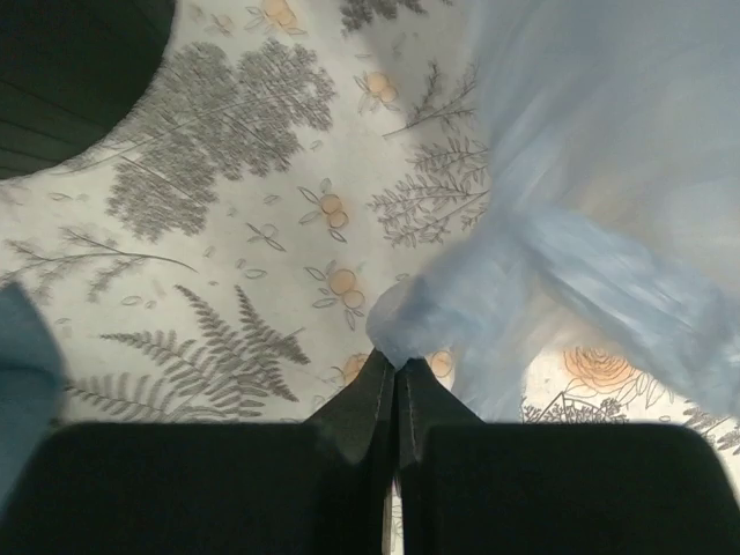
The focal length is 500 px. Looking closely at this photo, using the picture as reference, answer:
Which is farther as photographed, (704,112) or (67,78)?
(704,112)

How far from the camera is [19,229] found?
0.24m

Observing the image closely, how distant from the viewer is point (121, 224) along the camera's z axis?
24.0cm

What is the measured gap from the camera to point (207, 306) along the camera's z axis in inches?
9.38

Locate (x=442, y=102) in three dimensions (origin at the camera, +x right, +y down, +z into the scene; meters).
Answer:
(0.034, -0.082, 0.232)

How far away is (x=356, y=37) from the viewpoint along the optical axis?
0.767 ft

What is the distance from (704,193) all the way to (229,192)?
8.77 inches

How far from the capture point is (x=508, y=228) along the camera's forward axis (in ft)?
0.74

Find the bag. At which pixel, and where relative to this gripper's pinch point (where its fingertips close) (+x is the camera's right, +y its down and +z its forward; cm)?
(631,231), offset (11.3, -4.2, 7.5)

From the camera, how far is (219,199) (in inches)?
9.36

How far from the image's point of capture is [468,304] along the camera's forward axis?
22.3 cm

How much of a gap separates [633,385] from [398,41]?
7.77 inches

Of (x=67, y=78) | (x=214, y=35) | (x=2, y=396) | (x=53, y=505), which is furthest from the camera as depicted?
(x=214, y=35)

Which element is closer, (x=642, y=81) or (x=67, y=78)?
(x=67, y=78)

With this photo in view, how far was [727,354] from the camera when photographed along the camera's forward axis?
219 millimetres

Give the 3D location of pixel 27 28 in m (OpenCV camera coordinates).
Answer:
(-0.107, -0.078, 0.164)

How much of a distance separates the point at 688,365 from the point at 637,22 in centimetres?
16.2

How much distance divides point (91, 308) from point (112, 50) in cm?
11.4
